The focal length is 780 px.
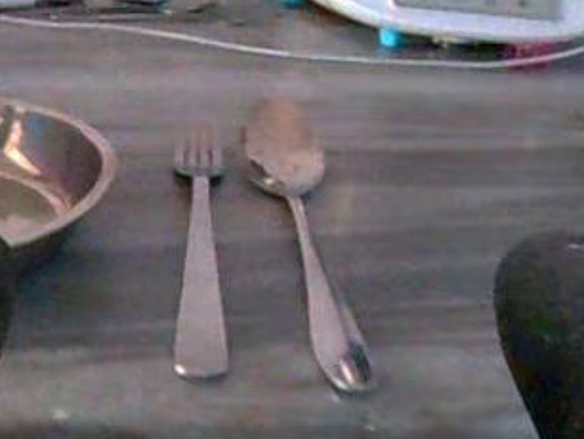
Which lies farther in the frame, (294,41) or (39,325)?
(294,41)

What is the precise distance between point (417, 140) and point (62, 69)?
213 millimetres

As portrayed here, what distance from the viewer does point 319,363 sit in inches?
9.45

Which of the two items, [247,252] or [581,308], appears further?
[247,252]

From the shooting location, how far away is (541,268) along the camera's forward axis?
98mm

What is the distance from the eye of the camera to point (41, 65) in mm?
463

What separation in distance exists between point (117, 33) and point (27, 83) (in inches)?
5.09

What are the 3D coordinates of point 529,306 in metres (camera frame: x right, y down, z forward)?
(0.028, 0.010, 0.096)

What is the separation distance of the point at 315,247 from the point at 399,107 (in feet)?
0.64

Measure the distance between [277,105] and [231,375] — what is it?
0.20m

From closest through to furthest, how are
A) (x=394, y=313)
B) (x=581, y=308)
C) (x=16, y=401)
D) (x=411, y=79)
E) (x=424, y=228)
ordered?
(x=581, y=308) → (x=16, y=401) → (x=394, y=313) → (x=424, y=228) → (x=411, y=79)

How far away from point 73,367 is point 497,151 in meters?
0.27

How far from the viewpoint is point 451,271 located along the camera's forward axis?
0.988ft

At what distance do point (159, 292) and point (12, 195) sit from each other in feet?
0.26

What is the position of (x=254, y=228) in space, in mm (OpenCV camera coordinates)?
(-15, 3, 311)

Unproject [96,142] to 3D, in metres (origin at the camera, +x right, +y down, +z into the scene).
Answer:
(-0.077, -0.030, 0.299)

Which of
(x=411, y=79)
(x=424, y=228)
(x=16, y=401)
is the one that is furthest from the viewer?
(x=411, y=79)

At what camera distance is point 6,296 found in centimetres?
9.8

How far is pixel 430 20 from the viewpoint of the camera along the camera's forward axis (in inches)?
22.49

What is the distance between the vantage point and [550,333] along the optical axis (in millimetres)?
89

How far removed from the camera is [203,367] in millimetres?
230

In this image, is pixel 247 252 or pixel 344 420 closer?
pixel 344 420

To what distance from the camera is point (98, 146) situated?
295mm
